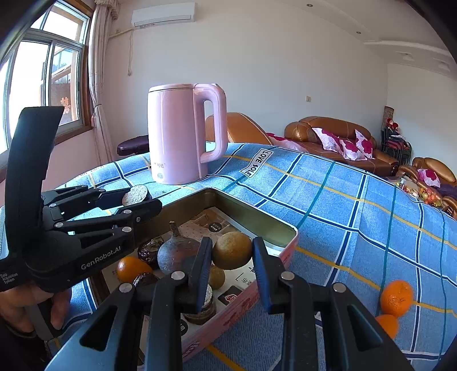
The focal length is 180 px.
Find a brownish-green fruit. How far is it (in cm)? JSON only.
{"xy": [232, 250], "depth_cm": 10.9}
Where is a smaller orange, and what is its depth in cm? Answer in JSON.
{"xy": [130, 267], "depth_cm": 14.3}
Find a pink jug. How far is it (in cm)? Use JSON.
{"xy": [180, 156], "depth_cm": 34.5}
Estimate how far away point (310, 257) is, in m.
0.19
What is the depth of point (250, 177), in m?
0.37
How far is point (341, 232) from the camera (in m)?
0.22
